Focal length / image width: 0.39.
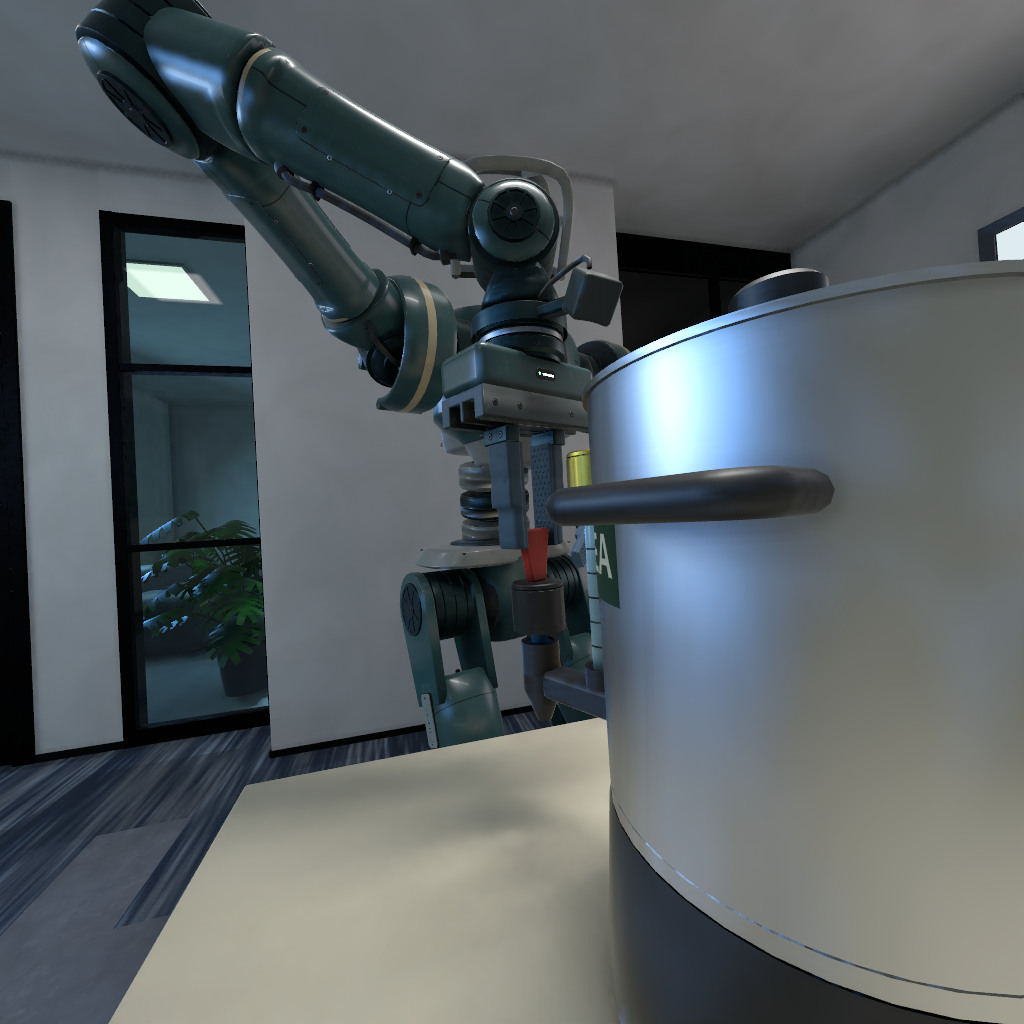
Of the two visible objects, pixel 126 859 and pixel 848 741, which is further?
pixel 126 859

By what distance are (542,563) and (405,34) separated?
2.327 metres

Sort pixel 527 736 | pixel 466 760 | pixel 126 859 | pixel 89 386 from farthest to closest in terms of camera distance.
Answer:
pixel 89 386 > pixel 126 859 > pixel 527 736 > pixel 466 760

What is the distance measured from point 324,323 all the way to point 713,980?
24.93 inches

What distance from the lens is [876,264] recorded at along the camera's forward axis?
271.8cm

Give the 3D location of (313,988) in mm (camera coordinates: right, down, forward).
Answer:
(-92, 222, 204)

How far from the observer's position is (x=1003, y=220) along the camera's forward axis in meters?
2.126

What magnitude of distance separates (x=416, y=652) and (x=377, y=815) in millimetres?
388

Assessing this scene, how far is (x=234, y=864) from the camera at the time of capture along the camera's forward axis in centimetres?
28.4

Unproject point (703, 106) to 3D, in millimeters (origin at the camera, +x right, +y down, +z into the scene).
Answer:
(890, -1884, 2037)

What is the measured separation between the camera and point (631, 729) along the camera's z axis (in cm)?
16.8

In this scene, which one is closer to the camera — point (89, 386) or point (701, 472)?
point (701, 472)

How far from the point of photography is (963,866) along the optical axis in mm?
108

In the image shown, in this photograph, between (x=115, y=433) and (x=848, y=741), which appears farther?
(x=115, y=433)

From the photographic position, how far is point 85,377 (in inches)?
83.39

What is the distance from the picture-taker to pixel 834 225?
2955 mm

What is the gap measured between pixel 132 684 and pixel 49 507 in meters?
0.923

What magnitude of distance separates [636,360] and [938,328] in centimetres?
7.7

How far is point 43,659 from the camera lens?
204.4 centimetres

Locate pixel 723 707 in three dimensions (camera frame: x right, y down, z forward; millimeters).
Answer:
(64, 59, 133)

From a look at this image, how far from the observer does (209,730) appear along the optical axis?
2.201 meters

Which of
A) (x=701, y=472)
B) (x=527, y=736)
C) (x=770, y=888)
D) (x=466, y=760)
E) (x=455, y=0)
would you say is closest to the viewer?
(x=701, y=472)

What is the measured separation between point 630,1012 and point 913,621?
18.6 centimetres
